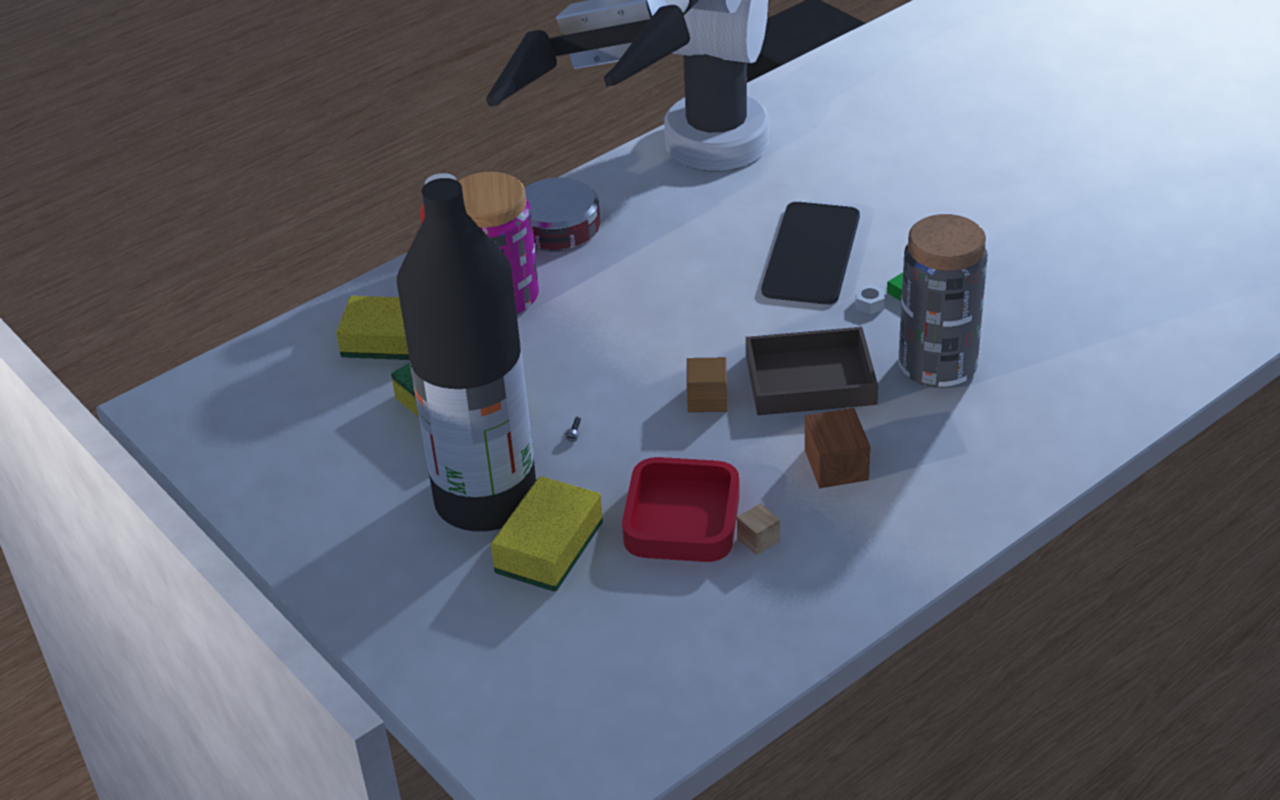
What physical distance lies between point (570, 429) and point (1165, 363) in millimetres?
532

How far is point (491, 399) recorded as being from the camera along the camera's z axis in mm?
1451

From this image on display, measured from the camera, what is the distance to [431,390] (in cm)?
144.7

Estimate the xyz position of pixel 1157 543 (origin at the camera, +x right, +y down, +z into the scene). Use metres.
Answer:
(0.722, 0.200, 2.599)

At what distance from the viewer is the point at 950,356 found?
5.301 feet

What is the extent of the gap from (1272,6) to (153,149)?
2.135 metres

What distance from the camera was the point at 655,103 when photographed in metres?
3.529

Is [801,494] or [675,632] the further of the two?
[801,494]

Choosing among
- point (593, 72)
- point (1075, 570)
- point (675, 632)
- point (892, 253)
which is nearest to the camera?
point (675, 632)

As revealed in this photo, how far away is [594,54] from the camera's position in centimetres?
152.2

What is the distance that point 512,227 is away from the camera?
1.687m

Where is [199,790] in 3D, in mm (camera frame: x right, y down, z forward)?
(-352, 312, 1489)

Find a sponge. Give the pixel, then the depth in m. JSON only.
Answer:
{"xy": [547, 533], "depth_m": 1.485}

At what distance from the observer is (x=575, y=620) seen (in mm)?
1459

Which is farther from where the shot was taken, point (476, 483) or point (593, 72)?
point (593, 72)

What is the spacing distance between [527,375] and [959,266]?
40.1 centimetres

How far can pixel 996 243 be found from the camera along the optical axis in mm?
1803

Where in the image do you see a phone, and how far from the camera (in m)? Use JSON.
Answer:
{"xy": [811, 253], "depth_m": 1.791}

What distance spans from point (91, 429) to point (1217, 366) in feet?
3.167
